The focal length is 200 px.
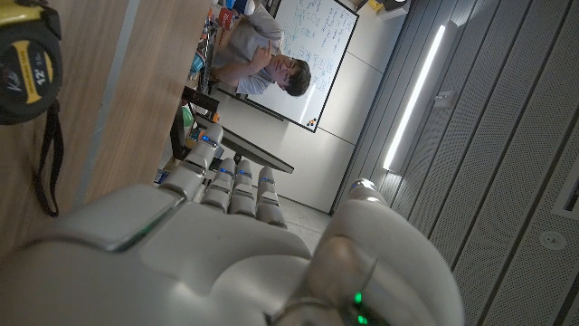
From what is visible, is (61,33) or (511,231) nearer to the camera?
(61,33)

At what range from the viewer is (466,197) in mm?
1234

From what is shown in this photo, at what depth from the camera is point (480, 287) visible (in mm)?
1057

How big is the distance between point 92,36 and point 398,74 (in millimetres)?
2459

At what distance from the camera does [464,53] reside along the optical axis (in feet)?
4.98

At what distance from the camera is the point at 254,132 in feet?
6.87

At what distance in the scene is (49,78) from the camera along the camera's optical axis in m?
0.14

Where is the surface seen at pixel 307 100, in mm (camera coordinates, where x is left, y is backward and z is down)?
(-211, -1963, -606)

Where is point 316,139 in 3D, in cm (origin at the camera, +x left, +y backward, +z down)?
(-34.2, -223.8, -28.9)

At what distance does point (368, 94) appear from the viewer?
90.12 inches

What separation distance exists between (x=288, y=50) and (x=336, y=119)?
2.757 feet

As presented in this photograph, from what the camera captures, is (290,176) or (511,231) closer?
(511,231)

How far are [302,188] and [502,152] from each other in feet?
5.19

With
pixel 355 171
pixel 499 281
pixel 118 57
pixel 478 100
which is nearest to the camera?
pixel 118 57

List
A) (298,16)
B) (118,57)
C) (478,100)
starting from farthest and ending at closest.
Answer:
(298,16)
(478,100)
(118,57)

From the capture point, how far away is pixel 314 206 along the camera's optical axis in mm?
2355

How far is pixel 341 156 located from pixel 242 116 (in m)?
1.19

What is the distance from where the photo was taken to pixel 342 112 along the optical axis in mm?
2261

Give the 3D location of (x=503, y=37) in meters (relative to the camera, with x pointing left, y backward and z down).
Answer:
(-1.424, -1.311, -0.787)

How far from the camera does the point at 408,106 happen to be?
1719 mm

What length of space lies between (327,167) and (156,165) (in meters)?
2.00

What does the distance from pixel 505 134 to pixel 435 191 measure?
1.536ft

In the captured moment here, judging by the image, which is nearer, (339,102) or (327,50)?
(327,50)
